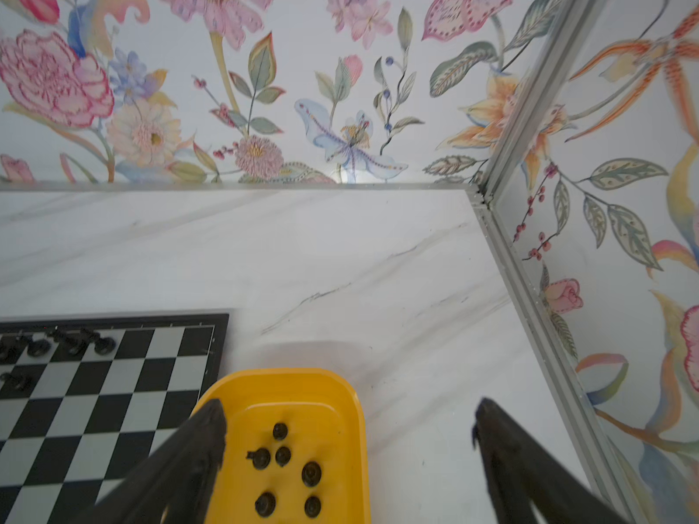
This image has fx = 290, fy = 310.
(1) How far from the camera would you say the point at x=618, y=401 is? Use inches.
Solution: 14.5 inches
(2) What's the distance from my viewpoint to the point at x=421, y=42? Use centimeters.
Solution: 42.6 centimeters
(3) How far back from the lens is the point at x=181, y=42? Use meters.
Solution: 0.416 meters
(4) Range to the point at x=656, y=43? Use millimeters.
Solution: 306 millimeters
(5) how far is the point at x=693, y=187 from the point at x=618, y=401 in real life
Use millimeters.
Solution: 242 millimeters
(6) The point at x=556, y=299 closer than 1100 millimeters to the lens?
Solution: Yes
